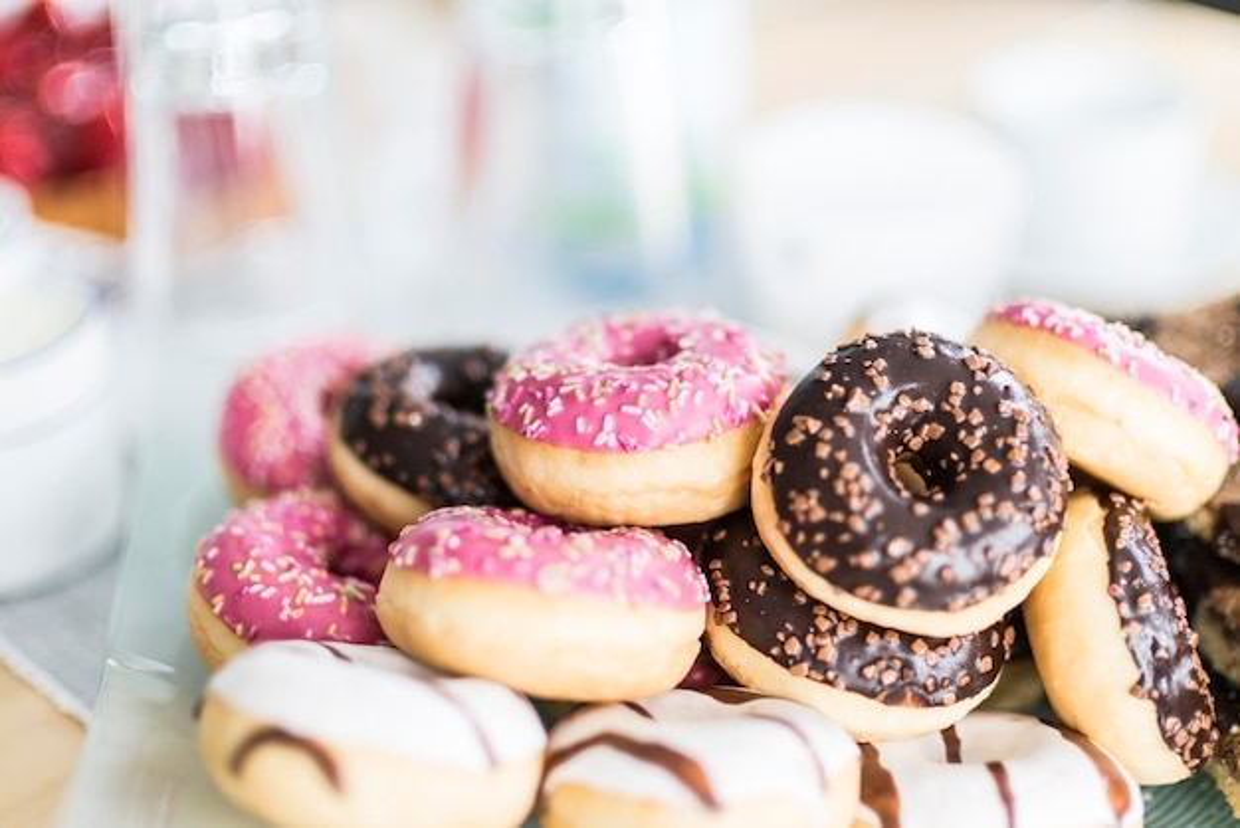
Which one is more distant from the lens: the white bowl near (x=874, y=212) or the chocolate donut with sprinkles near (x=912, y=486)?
It's the white bowl.
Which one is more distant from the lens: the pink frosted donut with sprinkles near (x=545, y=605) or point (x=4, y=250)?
It's point (x=4, y=250).
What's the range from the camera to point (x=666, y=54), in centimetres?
Around 89.2 centimetres.
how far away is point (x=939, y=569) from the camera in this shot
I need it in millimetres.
About 518 millimetres from the camera.
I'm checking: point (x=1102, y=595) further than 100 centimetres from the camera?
no
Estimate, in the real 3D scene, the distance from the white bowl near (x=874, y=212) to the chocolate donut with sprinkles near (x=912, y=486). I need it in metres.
0.283 metres or so.
